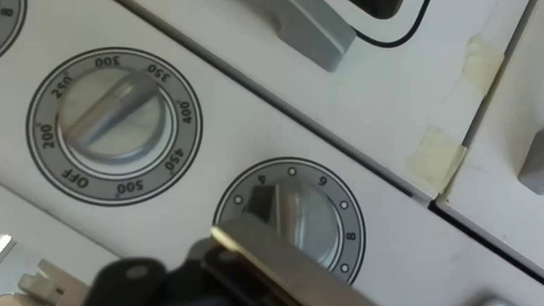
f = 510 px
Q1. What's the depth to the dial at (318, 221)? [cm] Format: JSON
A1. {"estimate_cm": 18.6}

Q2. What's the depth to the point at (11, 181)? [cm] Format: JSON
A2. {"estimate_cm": 17.2}

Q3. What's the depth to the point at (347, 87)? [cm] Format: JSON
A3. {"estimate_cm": 20.2}

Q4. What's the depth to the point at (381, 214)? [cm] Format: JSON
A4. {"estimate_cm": 19.5}

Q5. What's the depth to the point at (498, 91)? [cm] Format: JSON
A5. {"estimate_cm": 21.5}

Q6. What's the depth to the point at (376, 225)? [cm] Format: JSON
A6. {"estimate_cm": 19.3}

